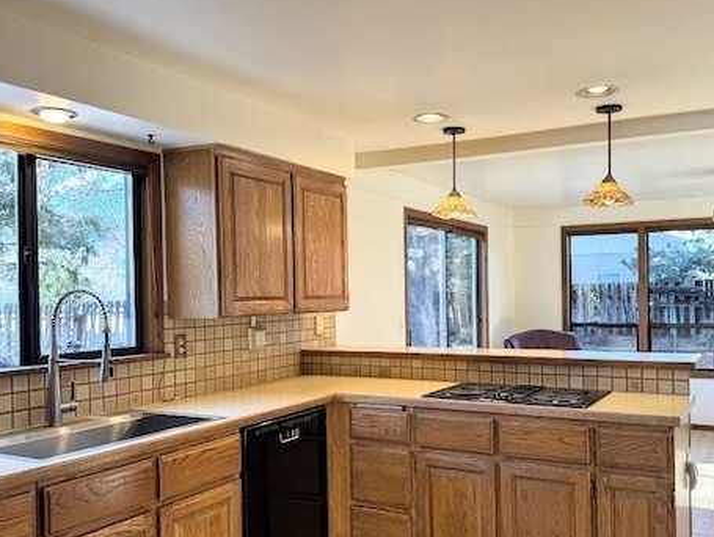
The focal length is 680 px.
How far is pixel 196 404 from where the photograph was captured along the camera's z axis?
304cm

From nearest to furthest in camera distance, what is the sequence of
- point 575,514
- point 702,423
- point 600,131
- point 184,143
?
point 575,514 → point 184,143 → point 600,131 → point 702,423

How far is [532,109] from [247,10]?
5.65 feet

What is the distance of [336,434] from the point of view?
10.6 feet

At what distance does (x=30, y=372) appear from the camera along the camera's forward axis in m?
2.61

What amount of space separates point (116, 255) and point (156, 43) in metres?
1.03

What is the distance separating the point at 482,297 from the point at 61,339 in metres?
4.78

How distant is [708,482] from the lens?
464 cm

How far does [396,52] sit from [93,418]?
1.88 meters

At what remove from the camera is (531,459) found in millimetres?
2749

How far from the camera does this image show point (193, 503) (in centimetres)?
248

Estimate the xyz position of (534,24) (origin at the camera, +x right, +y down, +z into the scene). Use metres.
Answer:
(0.61, -0.84, 2.33)

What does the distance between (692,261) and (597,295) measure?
41.3 inches

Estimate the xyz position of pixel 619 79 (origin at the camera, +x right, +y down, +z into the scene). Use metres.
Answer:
(1.14, -0.82, 2.93)

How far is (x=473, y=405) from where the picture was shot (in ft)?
9.43

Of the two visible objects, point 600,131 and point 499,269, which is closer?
point 600,131

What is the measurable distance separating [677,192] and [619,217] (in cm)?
91

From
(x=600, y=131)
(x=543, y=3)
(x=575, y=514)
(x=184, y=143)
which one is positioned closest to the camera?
(x=543, y=3)

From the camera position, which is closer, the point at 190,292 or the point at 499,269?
the point at 190,292

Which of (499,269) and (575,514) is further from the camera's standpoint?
(499,269)

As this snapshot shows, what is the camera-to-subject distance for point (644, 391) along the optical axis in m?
3.00

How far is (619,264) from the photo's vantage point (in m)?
7.23

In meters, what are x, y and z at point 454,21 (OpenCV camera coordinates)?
(0.33, -0.83, 2.31)
